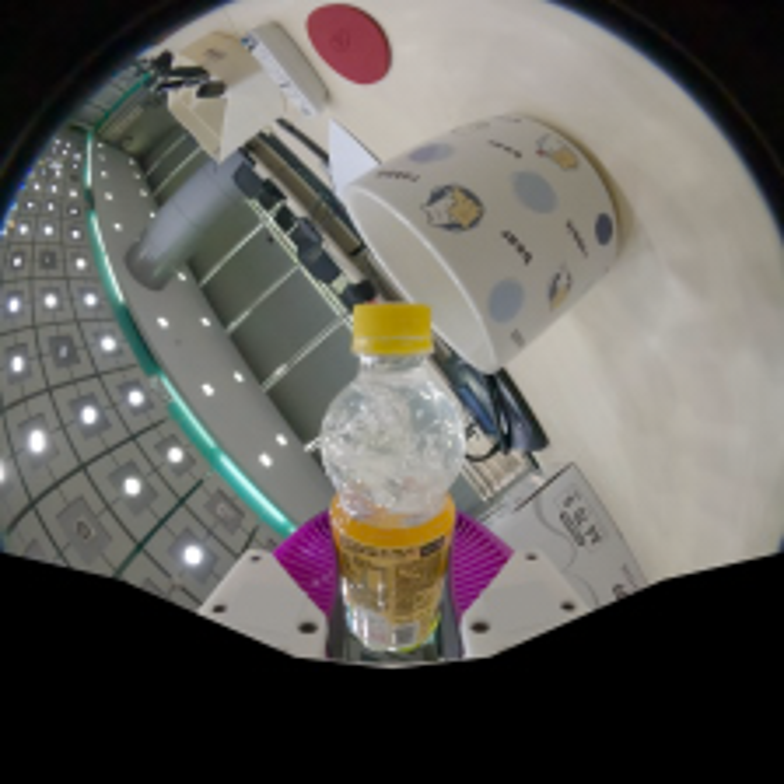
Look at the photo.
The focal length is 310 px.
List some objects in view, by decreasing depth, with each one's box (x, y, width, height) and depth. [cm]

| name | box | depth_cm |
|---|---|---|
| white cardboard box | [483, 466, 165, 143] | 34.0 |
| white patterned bucket | [343, 116, 273, 258] | 6.9 |

